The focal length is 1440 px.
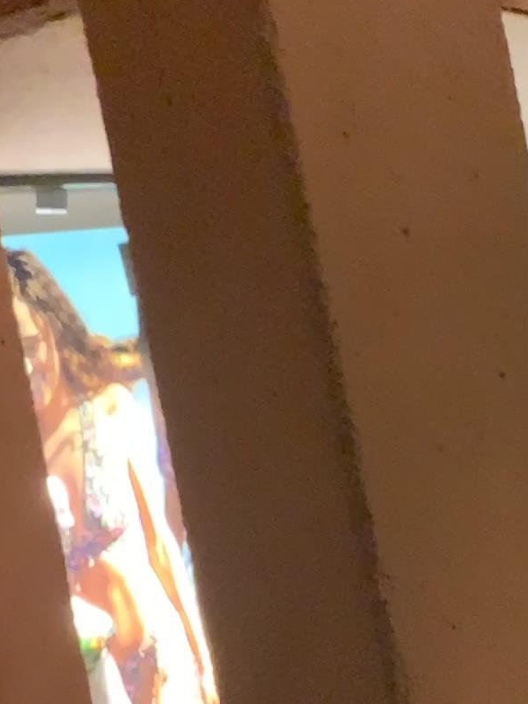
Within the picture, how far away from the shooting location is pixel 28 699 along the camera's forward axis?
2.91 m

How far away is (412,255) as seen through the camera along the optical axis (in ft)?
6.53

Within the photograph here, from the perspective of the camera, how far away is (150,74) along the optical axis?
1.85m

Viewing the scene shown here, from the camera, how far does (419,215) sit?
79.8 inches

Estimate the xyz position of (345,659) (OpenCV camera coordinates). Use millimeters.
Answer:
(103, 386, 1820)

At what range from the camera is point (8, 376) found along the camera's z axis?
3.01 metres

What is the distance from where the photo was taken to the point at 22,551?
117 inches

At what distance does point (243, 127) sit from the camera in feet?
5.92

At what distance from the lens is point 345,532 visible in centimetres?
180

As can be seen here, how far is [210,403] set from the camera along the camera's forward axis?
1886 mm
